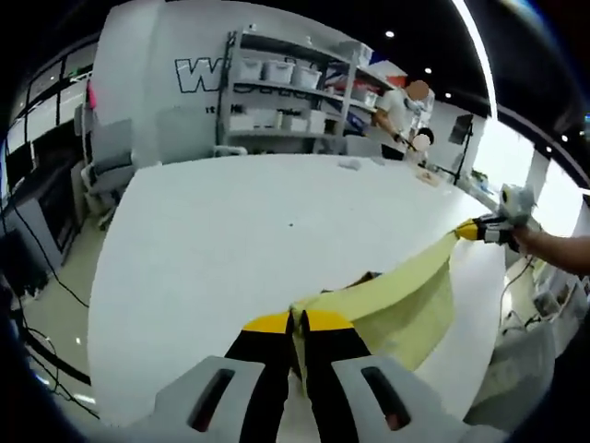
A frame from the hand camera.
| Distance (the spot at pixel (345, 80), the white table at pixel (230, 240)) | 3.14 m |
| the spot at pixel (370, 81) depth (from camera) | 2.52 m |
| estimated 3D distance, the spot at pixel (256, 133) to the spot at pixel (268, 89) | 0.90 m |
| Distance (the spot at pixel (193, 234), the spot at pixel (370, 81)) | 3.49 m |
